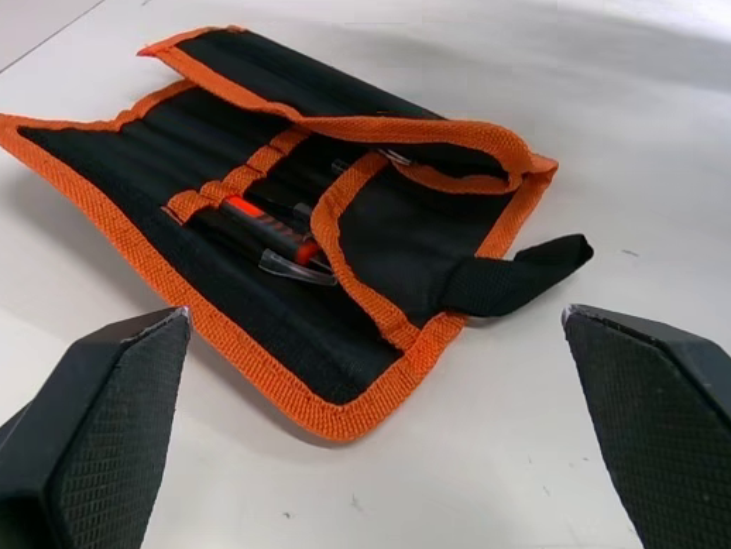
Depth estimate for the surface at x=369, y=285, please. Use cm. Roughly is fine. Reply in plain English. The distance from the camera to the surface at x=369, y=285 is 18 cm.
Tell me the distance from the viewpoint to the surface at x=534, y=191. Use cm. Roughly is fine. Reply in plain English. From the lens, the surface at x=534, y=191 is about 22 cm away.
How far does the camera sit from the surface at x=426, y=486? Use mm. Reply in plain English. From where the picture was taken, the surface at x=426, y=486 is about 144 mm away.
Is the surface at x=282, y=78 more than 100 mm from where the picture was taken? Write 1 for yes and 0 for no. 1
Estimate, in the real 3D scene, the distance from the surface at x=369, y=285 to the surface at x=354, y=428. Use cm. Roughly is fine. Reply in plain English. The estimated distance from the surface at x=354, y=428 to the surface at x=369, y=285 is 5 cm.
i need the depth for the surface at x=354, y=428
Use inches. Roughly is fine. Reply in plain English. From the lens, the surface at x=354, y=428 is about 6 in away.
